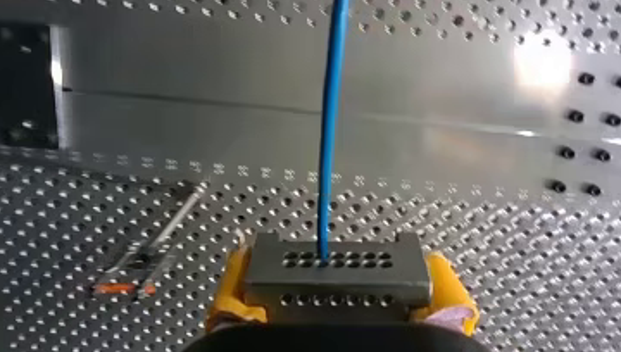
[request] camera to the spot at (219, 166) distance pls
Report lengths in meters. Tell me briefly.
[reply] 0.441 metres or so.
[request] Quick one: depth of the spot at (494, 213) in meters? Tell me briefly.
[reply] About 0.442 metres.
[request] How far does the camera sit from the spot at (368, 121) in meters? Answer in a sentence.
[reply] The camera is 0.424 metres from the spot at (368, 121).
[request] What is the depth value of the spot at (437, 144) in meters? Tell me briefly.
[reply] Somewhere near 0.426 metres.
[request] Now find how far the spot at (563, 271) is from the spot at (545, 345). Report lengths in meters. Tell me briefly.
[reply] About 0.079 metres.
[request] Depth reading at the spot at (563, 271) in meters? Answer in a sentence.
[reply] It's roughly 0.456 metres from the lens.
[request] Tell me the distance between the spot at (437, 144) and the spot at (219, 166). Report lengths in meters. Tell me briefly.
[reply] Estimated: 0.183 metres.
[request] Estimate the distance between the camera and the spot at (451, 154). Report lengths in meters. Answer in a sentence.
[reply] It's about 0.428 metres away.
